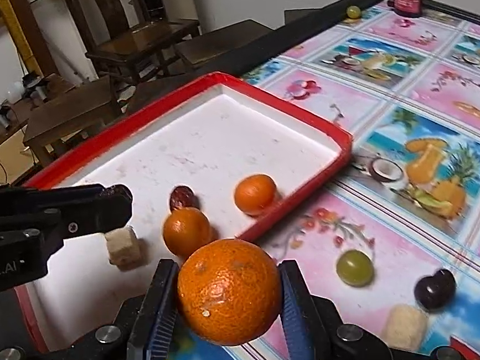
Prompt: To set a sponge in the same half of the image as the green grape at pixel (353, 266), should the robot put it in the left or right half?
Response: Right

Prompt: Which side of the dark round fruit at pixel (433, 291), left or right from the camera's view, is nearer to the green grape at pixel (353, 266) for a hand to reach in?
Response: Left

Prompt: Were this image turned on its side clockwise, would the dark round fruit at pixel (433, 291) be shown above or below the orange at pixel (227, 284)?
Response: Below

